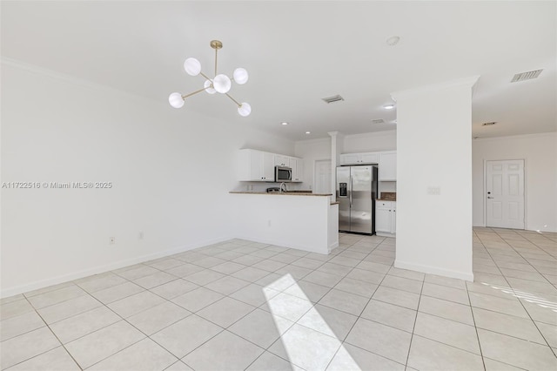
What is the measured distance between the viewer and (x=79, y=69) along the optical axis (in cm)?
281

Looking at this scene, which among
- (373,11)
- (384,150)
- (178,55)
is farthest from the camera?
(384,150)

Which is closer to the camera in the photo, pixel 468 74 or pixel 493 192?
pixel 468 74

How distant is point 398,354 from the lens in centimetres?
170

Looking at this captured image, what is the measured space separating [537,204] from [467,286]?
225 inches

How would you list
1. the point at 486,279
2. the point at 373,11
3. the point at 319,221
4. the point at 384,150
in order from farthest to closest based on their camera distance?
1. the point at 384,150
2. the point at 319,221
3. the point at 486,279
4. the point at 373,11

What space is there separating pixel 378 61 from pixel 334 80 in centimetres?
62

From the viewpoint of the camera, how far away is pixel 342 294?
2.62 metres

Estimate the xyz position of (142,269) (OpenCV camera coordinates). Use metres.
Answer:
(-1.99, 1.22, 3.40)

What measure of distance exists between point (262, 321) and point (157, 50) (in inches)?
113

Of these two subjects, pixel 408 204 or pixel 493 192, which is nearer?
pixel 408 204

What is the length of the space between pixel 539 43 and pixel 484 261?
10.2 feet

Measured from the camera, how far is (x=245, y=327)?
2035 millimetres

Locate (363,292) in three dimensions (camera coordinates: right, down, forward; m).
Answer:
(0.98, 1.23, 2.68)

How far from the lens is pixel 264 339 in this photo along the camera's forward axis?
6.15 feet

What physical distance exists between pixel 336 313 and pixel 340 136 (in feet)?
16.5

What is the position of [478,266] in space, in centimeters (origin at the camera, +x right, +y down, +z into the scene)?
(302, 123, 353)

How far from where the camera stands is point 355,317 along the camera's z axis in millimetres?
2174

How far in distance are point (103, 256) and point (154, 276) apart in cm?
86

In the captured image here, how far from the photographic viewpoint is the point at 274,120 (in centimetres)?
511

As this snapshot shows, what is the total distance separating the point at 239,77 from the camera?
203 cm

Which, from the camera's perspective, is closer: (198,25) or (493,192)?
(198,25)

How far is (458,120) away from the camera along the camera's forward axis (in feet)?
10.1
